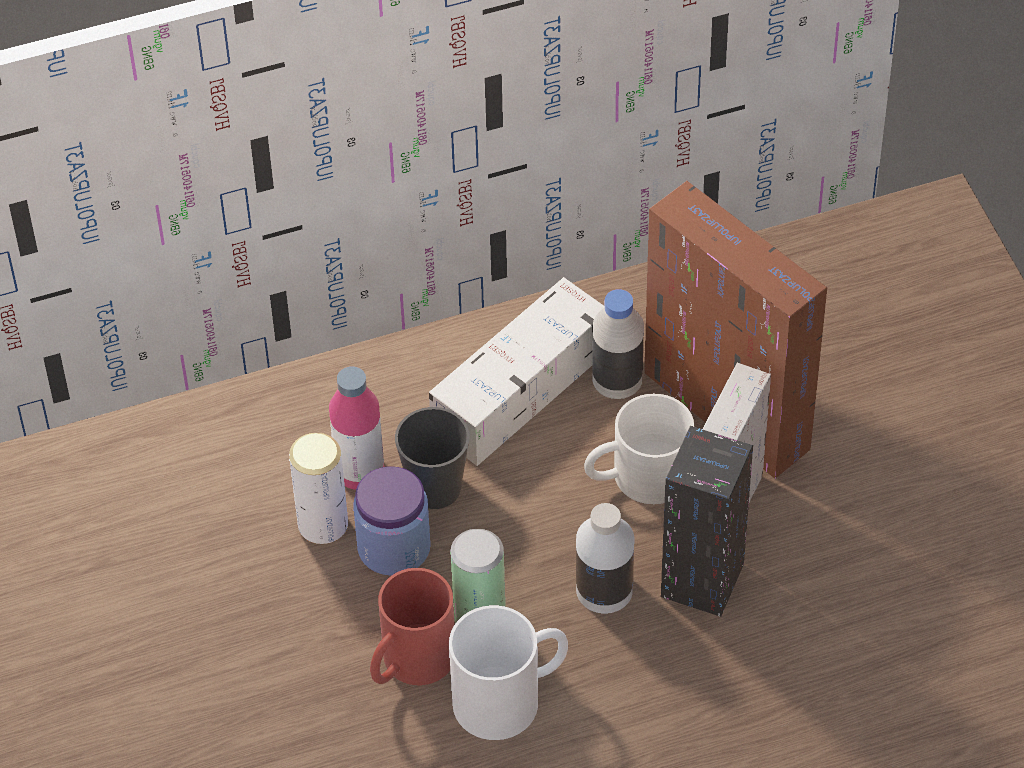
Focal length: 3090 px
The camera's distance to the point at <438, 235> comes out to 367 centimeters.
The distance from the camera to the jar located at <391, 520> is 315 centimeters.
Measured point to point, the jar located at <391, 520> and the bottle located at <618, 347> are 33 centimeters apart.
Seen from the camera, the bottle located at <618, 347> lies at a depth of 329 centimeters.
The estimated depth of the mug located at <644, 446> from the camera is 331 centimeters.
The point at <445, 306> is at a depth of 378 centimeters.
